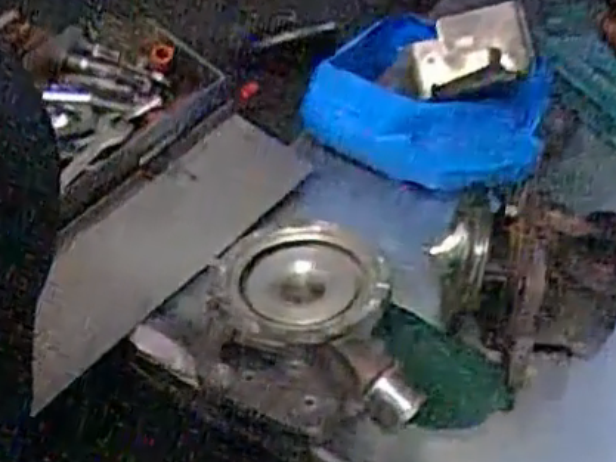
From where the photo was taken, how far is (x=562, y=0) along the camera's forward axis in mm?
761

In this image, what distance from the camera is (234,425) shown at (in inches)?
24.16

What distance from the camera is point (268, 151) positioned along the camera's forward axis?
34.74 inches

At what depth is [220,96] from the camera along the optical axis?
0.88m

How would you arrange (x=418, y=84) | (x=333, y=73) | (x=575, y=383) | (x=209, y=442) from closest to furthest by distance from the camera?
(x=209, y=442) < (x=575, y=383) < (x=333, y=73) < (x=418, y=84)

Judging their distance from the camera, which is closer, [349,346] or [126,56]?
[349,346]

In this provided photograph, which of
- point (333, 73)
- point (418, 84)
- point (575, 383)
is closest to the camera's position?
point (575, 383)

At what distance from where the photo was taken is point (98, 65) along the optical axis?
90.7 cm

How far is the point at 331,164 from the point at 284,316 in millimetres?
247

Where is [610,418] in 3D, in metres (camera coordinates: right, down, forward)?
(0.216, 0.135, 0.666)

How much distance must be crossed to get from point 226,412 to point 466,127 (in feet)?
1.16

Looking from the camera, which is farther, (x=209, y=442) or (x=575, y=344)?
(x=575, y=344)

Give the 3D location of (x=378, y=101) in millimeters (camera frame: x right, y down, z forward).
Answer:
(63, -116, 818)

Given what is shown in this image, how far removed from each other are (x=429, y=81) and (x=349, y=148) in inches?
4.66

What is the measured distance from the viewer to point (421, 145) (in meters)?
0.84

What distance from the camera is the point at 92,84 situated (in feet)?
3.02

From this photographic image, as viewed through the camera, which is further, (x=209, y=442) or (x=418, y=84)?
(x=418, y=84)

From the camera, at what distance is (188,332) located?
2.315 feet

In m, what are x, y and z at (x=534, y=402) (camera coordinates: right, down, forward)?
(0.169, 0.129, 0.694)

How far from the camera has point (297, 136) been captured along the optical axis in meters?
0.87

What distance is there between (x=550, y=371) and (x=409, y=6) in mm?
331

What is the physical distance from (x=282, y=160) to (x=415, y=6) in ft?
0.63

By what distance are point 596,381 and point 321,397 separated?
222 mm
